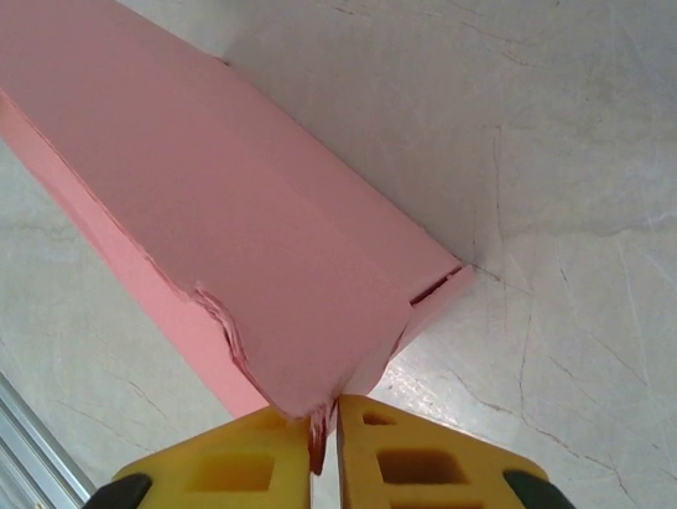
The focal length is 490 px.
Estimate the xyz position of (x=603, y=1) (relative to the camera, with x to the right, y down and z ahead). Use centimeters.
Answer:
(9.0, -8.6, 16.4)

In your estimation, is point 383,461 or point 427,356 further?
point 427,356

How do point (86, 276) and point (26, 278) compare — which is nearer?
point (86, 276)

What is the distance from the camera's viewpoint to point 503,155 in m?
0.186

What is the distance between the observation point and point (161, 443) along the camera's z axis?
289 mm

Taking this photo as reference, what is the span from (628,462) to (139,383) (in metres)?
0.249

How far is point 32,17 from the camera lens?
0.103 m

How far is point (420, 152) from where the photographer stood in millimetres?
198

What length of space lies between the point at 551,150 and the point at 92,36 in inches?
6.00

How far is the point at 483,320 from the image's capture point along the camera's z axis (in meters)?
0.199

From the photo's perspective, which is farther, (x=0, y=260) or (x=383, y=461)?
(x=0, y=260)

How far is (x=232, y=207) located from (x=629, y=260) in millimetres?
150

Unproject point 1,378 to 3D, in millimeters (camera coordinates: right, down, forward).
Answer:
(-250, 92, 351)

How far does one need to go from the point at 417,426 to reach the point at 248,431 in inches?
1.04

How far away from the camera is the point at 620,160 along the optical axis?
0.560 ft

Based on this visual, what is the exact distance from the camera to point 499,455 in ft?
0.226

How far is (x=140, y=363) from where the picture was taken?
285 mm

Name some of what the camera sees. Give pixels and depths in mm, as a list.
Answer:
- box [212,226]: 83 mm
